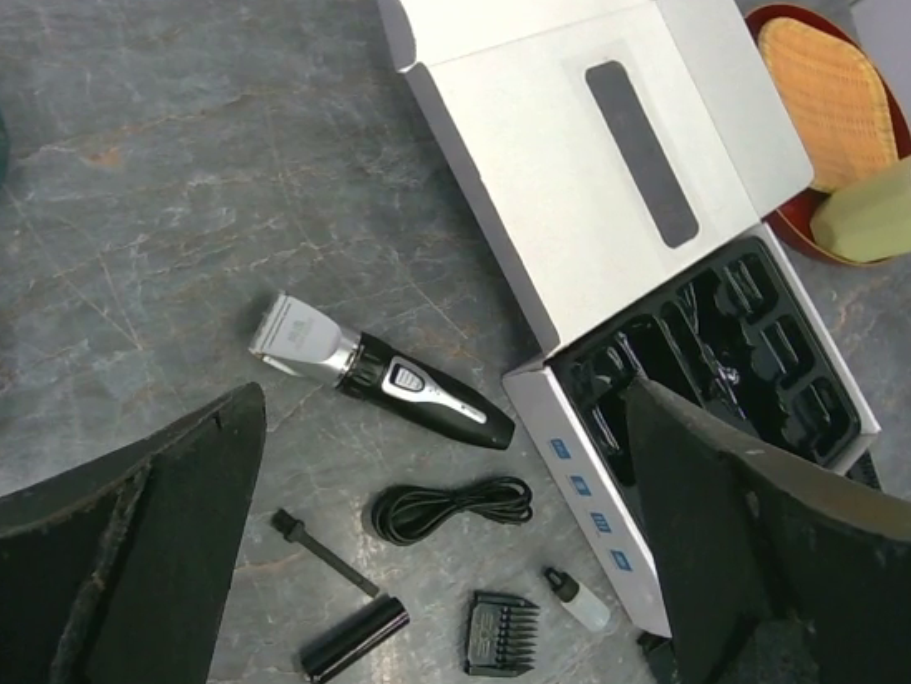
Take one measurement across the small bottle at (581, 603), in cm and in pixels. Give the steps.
True span ≈ 5.8 cm
Edge pixels: (543, 570), (607, 625)
Apparent span = √((607 − 543)² + (625 − 570)²) = 84 px
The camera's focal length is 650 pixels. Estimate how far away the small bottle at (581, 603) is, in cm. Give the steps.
Distance = focal length × true span / apparent span = 650 × 5.8 / 84 = 44.9 cm
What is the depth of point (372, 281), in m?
0.452
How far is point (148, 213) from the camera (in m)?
0.401
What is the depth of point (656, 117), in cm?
51.2
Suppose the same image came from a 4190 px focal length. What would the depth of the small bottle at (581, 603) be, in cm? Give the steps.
Distance = focal length × true span / apparent span = 4190 × 5.8 / 84 = 289.3 cm
